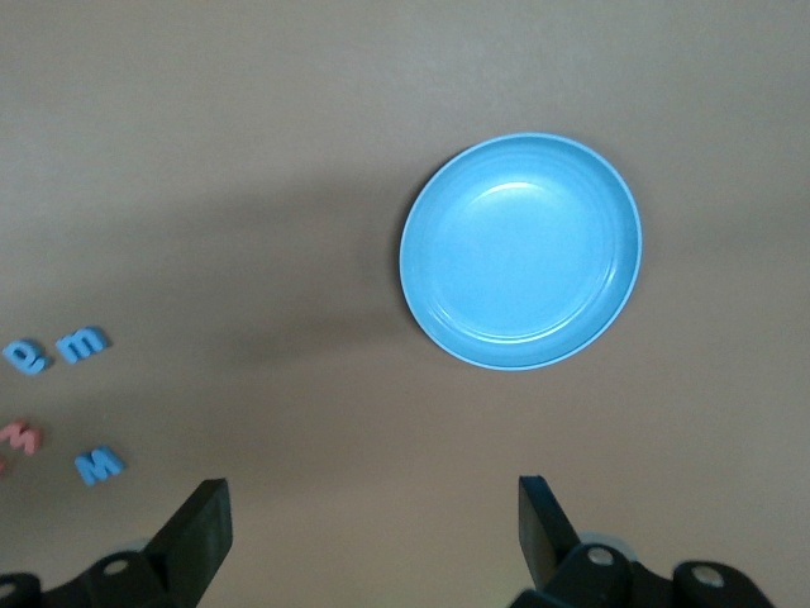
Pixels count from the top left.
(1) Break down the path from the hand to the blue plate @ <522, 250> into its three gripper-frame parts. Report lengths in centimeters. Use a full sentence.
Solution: In the tool frame, the blue plate is offset from the fingertips by 11.1 cm right, 7.7 cm up and 26.4 cm forward.
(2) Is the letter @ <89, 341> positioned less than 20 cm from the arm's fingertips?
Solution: no
